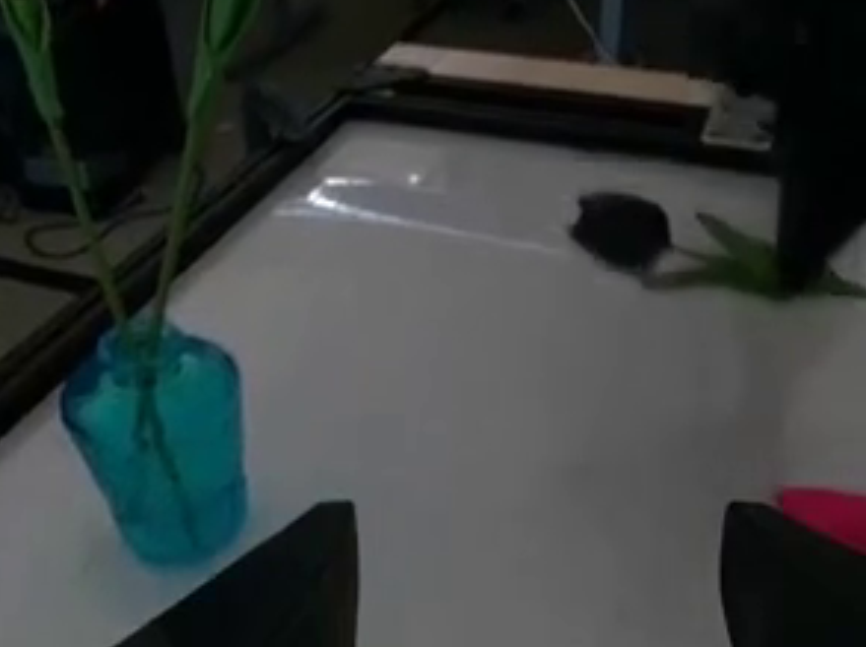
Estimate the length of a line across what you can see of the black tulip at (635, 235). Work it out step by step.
Real size ~ 6.6 cm
Opposite edges: (578, 216), (670, 247)
Size in pixels = sqrt((670 - 578)**2 + (247 - 216)**2) = 97 px
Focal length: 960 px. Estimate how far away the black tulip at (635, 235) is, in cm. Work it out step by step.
Distance = focal length * real size / size in pixels = 960 * 6.6 / 97 = 65.3 cm
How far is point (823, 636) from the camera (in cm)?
8.3
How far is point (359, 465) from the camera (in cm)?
46.2
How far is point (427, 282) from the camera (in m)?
0.595
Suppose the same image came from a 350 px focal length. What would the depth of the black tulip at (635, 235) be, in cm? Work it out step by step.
Distance = focal length * real size / size in pixels = 350 * 6.6 / 97 = 23.8 cm
